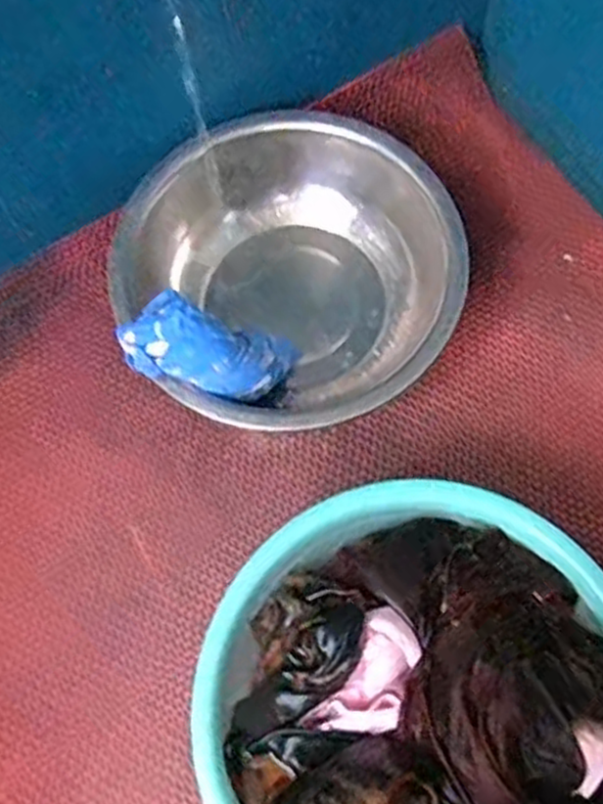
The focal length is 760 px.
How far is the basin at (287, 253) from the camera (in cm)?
73.8
